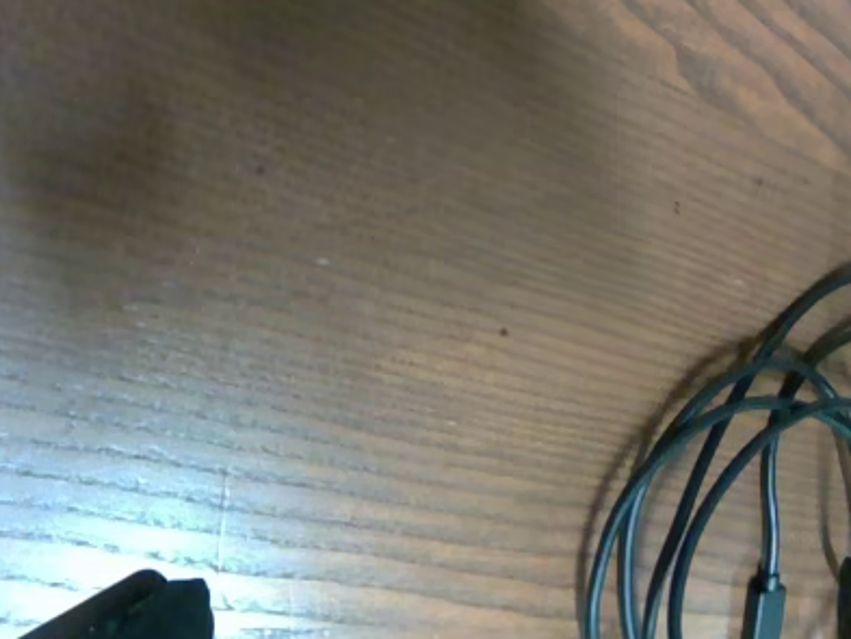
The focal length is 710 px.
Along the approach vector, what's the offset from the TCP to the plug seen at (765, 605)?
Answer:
5.1 in
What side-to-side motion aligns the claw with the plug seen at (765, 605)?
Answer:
3.8 in to the right
